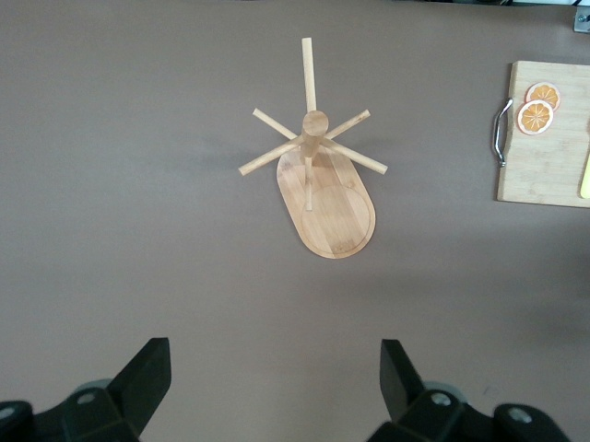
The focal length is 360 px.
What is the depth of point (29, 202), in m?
0.621
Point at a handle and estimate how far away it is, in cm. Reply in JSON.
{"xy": [509, 101], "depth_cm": 60.9}
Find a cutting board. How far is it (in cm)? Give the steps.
Pixel: (544, 169)
Edge pixels: (543, 204), (554, 63)
Size in the image = sqrt((554 - 543)**2 + (204 - 63)**2) = 141 px
True size ~ 23.8 cm
Depth = focal length * true size / size in the image = 360 * 23.8 / 141 = 60.8 cm
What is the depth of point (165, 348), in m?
0.150
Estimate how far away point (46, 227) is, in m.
0.625
